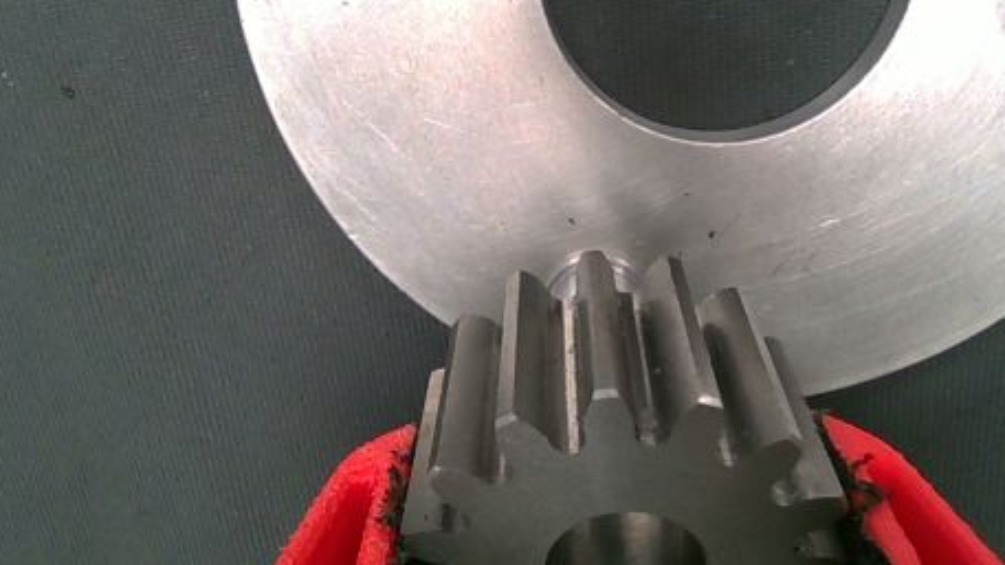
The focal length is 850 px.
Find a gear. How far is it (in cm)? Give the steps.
Pixel: (625, 493)
Edges: (411, 473), (839, 489)
Size in pixels = √((839 - 411)² + (489 - 473)²) = 428 px
Physical size ≈ 4.0 cm
Distance = focal length · physical size / size in pixels = 850 · 4.0 / 428 = 7.9 cm
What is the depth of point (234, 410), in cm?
15.1
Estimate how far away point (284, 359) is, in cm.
14.7
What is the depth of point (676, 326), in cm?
8.3
